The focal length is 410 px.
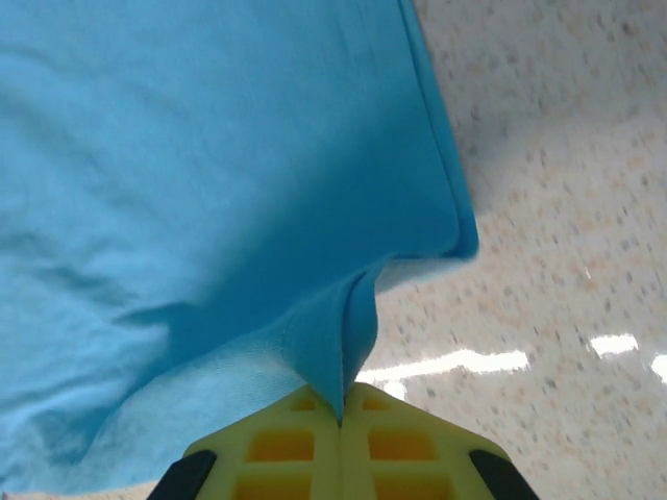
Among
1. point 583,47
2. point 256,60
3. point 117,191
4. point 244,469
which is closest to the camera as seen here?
point 244,469

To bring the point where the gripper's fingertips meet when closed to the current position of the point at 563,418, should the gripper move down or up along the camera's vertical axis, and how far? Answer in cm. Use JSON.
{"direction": "down", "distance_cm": 3.5}

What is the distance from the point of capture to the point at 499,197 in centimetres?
15.8

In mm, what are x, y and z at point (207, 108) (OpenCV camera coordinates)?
(-58, -66, 184)

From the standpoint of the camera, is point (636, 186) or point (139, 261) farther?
point (139, 261)

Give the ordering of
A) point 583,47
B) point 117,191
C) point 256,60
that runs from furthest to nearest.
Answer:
point 117,191
point 256,60
point 583,47

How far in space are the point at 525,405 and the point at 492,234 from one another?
0.254 feet

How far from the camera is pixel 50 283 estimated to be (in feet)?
0.782

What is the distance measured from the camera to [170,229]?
20.6cm

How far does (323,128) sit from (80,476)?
274 mm

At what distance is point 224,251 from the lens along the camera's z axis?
20.0 centimetres

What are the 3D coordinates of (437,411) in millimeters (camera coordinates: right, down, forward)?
(48, 73, 189)

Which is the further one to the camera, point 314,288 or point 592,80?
point 314,288

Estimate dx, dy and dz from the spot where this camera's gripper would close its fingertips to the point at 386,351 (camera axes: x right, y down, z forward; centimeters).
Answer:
(2.2, 1.0, 9.6)

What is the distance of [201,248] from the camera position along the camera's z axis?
0.203m

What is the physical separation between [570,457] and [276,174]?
179 millimetres

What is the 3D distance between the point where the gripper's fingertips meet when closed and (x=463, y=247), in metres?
0.097

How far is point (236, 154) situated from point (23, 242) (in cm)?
15.3

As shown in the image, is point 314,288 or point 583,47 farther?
point 314,288

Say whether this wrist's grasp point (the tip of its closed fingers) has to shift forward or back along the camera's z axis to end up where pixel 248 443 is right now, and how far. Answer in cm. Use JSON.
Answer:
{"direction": "back", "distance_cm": 2.7}

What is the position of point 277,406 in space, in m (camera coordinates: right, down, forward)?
(-0.011, 0.029, 0.078)

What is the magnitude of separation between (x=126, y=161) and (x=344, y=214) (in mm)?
116

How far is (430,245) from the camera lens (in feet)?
0.557

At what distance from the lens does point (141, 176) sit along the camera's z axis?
0.204 metres

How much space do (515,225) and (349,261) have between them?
0.069 meters

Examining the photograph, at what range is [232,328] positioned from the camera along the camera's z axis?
210 millimetres

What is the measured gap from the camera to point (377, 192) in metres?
0.171
